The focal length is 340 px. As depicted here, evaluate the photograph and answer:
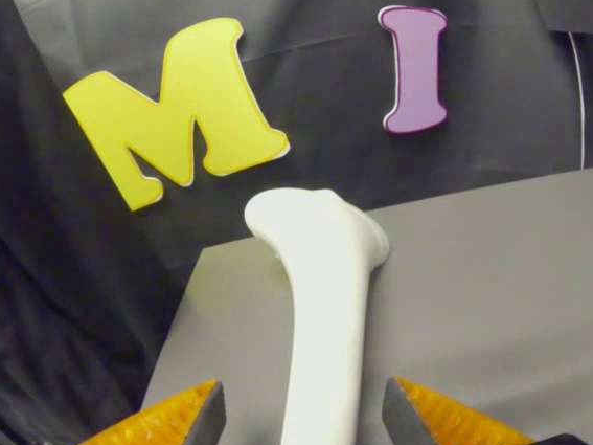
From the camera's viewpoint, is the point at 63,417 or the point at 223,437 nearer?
the point at 223,437

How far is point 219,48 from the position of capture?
494mm

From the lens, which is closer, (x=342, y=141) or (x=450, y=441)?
(x=450, y=441)

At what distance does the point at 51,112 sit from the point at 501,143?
30.09 inches

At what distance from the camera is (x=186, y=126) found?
1.801ft

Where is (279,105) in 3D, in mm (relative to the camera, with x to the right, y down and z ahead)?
(-31, -243, 574)

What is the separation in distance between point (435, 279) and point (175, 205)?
531 mm

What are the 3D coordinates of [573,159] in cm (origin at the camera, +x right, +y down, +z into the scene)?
(64.8, -19.4, 57.9)

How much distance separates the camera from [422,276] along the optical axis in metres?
0.225

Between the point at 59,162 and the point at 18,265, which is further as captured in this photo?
the point at 59,162

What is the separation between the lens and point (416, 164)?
67.3 cm

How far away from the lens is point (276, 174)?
0.634 metres

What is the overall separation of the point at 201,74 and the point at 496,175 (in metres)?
0.657

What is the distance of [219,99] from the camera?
537 millimetres

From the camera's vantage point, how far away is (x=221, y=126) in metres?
0.559

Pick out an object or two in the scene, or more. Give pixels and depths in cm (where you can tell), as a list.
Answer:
- grey table (548, 312): 15.7 cm
- white garment steamer (320, 364)

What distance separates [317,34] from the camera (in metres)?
0.514

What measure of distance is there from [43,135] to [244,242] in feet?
0.781
